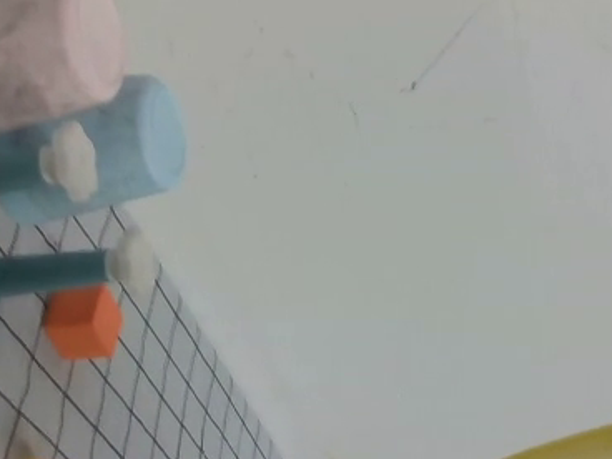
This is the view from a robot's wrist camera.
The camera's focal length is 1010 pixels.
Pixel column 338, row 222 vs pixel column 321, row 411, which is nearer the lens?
Pixel column 338, row 222.
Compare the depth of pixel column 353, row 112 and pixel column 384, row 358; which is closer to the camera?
Pixel column 353, row 112.
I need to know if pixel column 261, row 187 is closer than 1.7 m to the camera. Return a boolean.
True
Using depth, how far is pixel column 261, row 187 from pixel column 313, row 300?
About 0.147 m.
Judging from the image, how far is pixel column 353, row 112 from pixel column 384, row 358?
About 0.303 m.
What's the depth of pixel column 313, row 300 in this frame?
About 0.898 m.
